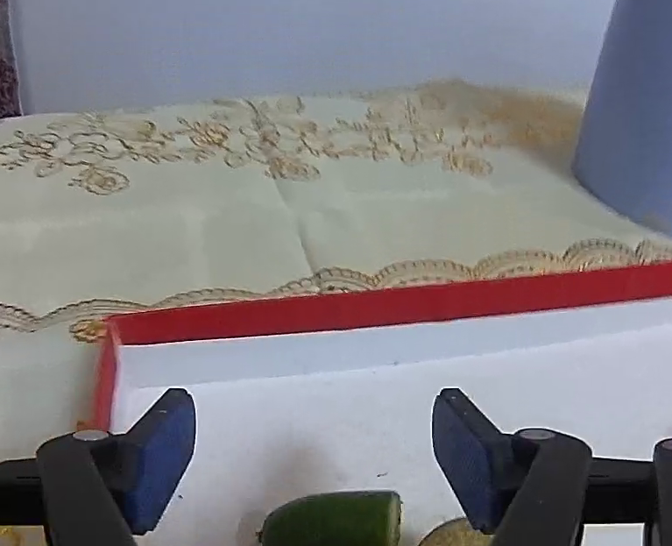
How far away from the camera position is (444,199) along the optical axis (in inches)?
15.54

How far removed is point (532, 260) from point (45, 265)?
256 mm

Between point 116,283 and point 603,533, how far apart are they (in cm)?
23.8

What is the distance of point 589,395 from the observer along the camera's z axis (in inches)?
10.11

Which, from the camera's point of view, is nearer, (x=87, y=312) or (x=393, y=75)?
(x=87, y=312)

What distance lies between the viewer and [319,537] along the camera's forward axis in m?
0.158

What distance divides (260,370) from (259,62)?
0.883 m

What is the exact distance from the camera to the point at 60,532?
0.231 feet

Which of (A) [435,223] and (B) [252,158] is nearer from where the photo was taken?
(A) [435,223]

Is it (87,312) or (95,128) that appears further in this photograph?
(95,128)

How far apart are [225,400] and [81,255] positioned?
12.9 cm

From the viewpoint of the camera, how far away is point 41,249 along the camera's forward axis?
0.320m

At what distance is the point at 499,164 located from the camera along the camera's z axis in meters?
0.442

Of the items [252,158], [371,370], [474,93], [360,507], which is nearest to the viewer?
[360,507]

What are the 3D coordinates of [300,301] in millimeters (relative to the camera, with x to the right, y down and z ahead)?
(-14, 11, 247)

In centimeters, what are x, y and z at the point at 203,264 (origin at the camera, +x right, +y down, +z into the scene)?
(-6.6, -0.4, 32.3)

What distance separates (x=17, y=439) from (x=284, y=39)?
2.981 ft

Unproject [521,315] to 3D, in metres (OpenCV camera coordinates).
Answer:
(0.079, 0.018, 0.272)

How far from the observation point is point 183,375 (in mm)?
247

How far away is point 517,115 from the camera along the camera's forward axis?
52.3 cm

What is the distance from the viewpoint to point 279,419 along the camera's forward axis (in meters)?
0.240

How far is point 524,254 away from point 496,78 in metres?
0.722

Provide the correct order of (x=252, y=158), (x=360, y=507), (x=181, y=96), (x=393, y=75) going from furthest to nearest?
(x=181, y=96), (x=393, y=75), (x=252, y=158), (x=360, y=507)
